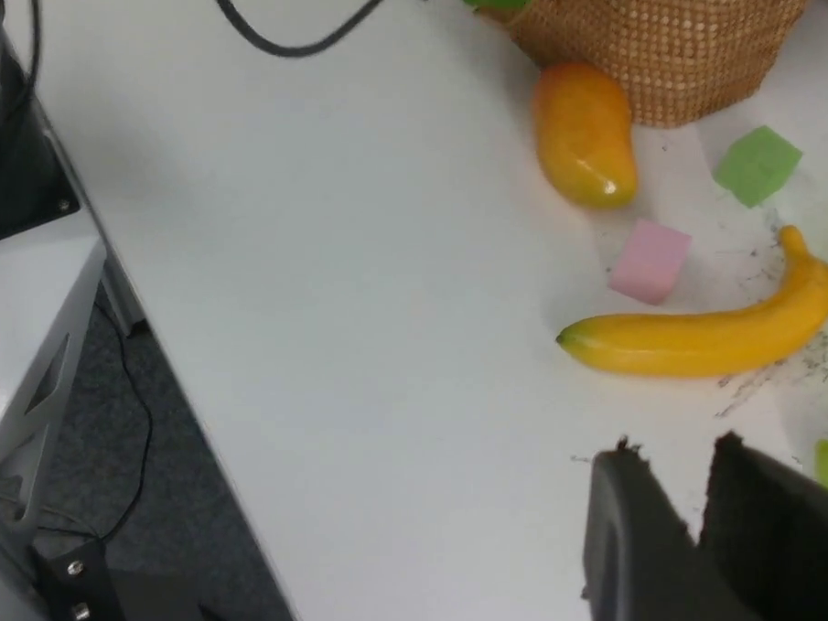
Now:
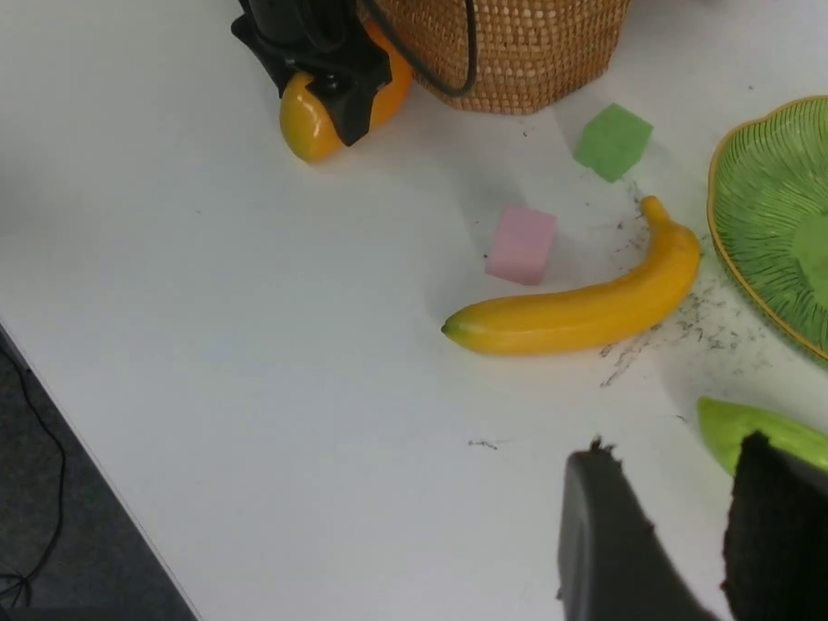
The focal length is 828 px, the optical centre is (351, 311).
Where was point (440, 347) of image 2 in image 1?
[554, 360]
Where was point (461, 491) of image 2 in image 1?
[564, 505]
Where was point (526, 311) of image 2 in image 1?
[650, 330]
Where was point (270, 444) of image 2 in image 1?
[375, 433]
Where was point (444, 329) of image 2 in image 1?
[559, 340]
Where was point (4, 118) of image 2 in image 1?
[145, 90]
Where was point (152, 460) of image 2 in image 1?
[259, 434]
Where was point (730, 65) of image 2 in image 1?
out of view
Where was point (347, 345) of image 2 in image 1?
[459, 344]
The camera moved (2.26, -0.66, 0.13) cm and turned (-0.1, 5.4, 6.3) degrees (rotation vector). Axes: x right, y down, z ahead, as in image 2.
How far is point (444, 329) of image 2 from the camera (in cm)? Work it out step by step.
Match in image 1: (559, 340)
Lens distortion: small
Corrected for the turn = (559, 340) rotated by (0.1, -5.4, -6.3) degrees = (480, 320)
Shift in x = 480 - 444 = 36 px
Pixels from centre = 480 - 351 = 129 px
Depth = (focal length * move right - pixels from centre * move ahead) / shift = (828 * 2.26 - 129 * 0.13) / 36 = (1871.28 - 16.77) / 36 = 1854.51 / 36 = 51.5 cm
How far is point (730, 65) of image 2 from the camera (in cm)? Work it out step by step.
Match in image 1: out of view, so can't triangulate
Estimated depth ~ 67.9 cm
